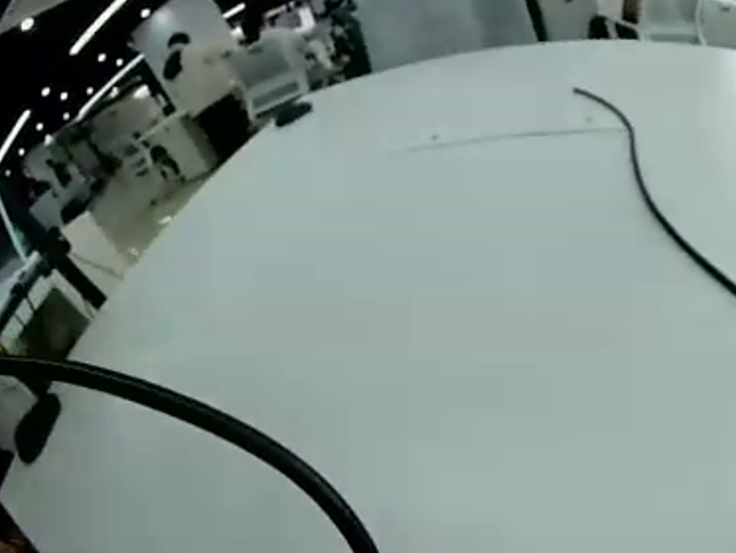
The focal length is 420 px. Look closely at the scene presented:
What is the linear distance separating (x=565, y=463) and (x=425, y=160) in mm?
390

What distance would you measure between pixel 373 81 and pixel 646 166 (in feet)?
2.560

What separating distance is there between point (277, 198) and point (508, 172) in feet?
1.047

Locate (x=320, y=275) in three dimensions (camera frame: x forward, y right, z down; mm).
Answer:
(381, -43, -1)

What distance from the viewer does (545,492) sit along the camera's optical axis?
16.7cm

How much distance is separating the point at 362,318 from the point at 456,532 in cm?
17.5

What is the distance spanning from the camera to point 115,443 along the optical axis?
0.318 metres

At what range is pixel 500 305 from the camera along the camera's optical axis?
0.272 meters

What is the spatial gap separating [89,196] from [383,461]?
19.430 feet

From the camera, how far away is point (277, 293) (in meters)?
0.387

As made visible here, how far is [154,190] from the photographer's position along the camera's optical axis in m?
4.159

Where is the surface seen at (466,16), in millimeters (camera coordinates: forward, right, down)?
(924, 249, -696)

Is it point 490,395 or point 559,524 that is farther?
point 490,395

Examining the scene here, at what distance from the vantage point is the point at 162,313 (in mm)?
463

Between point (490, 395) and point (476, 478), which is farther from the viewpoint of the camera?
point (490, 395)

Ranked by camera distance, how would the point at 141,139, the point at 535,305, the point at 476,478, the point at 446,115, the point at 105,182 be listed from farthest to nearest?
the point at 105,182, the point at 141,139, the point at 446,115, the point at 535,305, the point at 476,478

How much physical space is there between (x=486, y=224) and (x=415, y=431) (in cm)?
19.7

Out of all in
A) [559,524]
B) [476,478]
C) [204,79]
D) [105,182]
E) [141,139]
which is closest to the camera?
[559,524]

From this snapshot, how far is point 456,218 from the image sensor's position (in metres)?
0.370

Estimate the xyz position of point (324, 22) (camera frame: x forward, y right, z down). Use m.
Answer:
(3.174, -0.361, -2.258)

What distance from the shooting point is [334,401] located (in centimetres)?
26.1

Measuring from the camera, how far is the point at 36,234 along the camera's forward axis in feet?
1.870

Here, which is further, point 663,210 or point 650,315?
point 663,210
